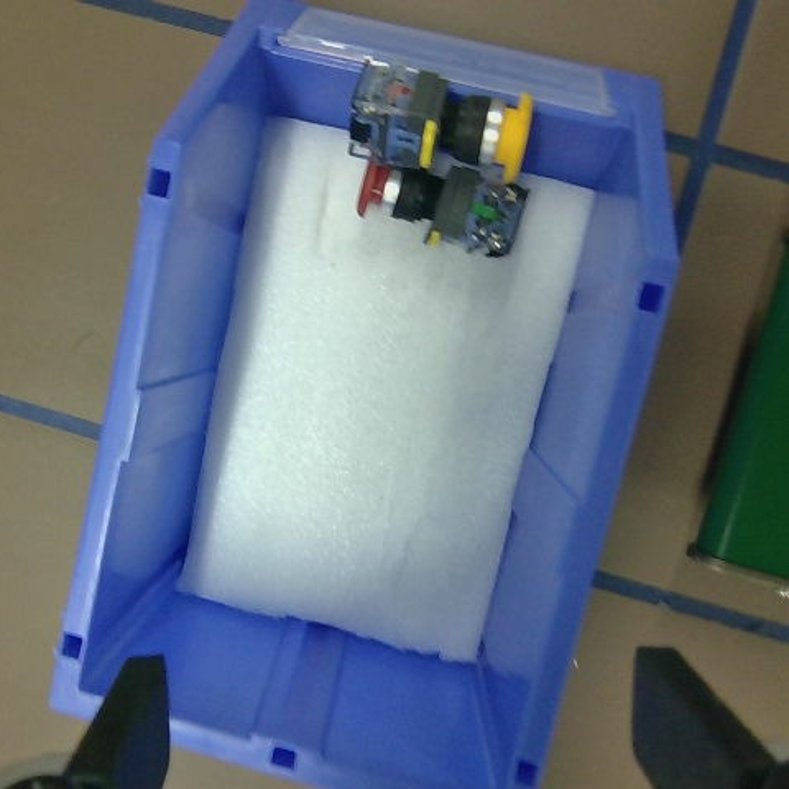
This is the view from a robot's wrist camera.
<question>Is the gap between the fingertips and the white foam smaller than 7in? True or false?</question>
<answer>False</answer>
